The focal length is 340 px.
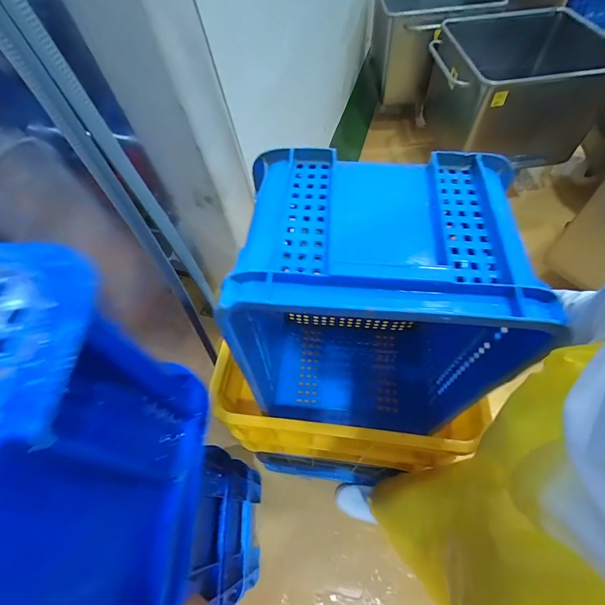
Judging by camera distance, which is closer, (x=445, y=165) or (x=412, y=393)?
(x=445, y=165)

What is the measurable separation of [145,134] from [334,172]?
645mm

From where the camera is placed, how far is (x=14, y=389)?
0.536 feet

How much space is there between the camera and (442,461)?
0.701m

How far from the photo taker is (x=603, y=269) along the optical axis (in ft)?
4.482

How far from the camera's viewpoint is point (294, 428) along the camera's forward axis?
1.971ft

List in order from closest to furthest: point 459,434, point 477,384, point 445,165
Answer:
point 445,165
point 477,384
point 459,434

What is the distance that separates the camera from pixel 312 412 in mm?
755

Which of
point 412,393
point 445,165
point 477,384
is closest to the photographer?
point 445,165

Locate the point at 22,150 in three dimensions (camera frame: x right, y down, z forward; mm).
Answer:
(-310, -169, 373)

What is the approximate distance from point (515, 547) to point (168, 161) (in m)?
0.995

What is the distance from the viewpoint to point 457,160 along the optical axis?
431mm

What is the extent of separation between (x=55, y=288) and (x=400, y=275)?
10.93 inches

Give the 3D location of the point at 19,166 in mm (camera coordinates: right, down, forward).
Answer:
(-322, -155, 383)

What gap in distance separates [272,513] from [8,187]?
4.182 feet

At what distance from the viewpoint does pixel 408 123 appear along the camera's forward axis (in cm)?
194.1

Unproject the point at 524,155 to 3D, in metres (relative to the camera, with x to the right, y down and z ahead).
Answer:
(1.198, -0.792, 1.810)

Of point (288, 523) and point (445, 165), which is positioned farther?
point (288, 523)

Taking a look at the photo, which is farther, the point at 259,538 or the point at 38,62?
the point at 259,538

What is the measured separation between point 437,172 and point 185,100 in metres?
0.586

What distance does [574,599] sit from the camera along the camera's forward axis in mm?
170

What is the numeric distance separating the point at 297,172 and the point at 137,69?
0.533m

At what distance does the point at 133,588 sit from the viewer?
262 mm
